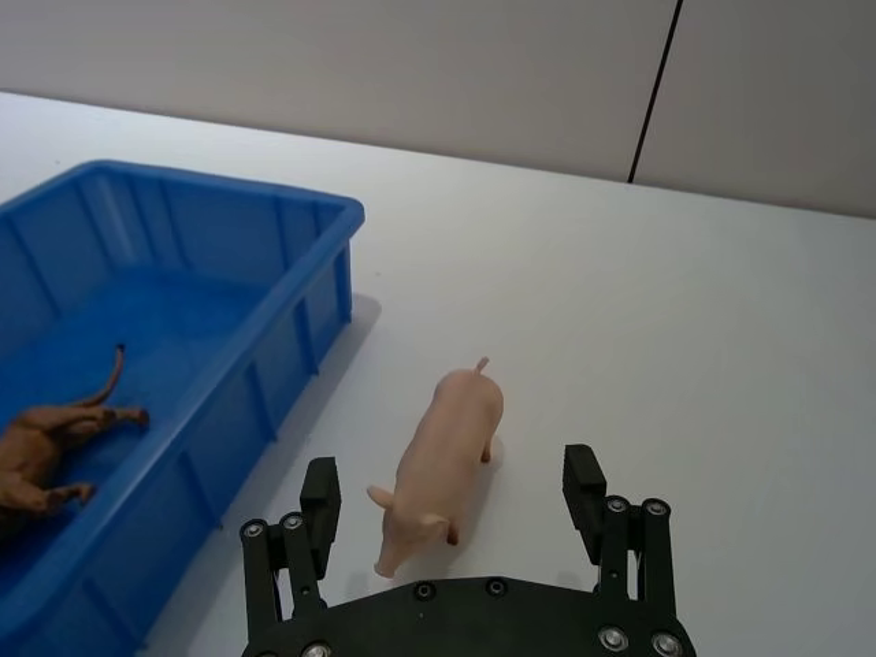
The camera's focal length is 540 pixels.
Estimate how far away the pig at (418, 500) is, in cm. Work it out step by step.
Real size ≈ 9.0 cm
Edge pixels: (387, 577), (474, 365)
Size in pixels = √((474 - 387)² + (577 - 365)²) = 229 px
Distance from the camera = focal length × real size / size in pixels = 540 × 9.0 / 229 = 21.2 cm
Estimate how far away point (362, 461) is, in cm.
25.1
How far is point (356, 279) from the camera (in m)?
0.364
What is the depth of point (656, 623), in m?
0.103
